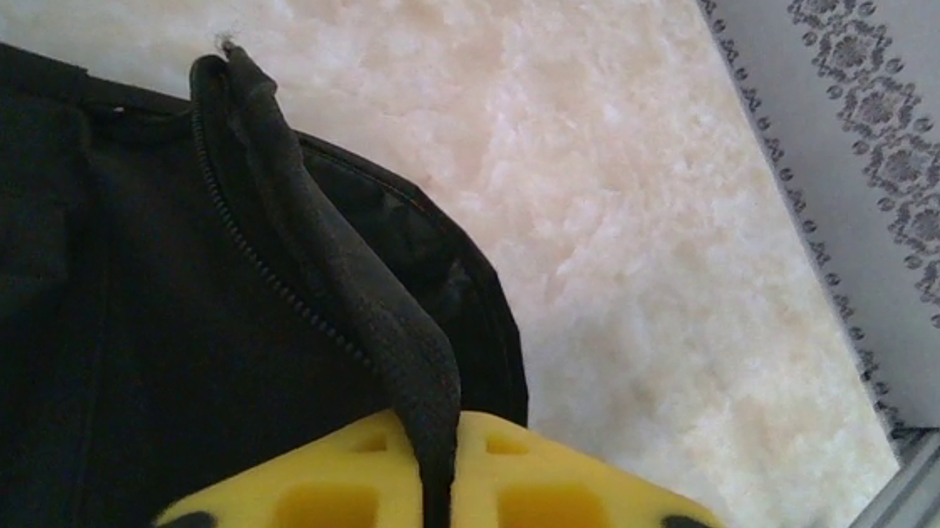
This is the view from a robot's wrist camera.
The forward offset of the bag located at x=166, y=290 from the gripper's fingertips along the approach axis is 159 mm.
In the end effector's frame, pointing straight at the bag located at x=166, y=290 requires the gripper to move down.
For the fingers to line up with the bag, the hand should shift 112 mm to the left.
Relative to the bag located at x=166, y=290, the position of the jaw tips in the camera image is lower.
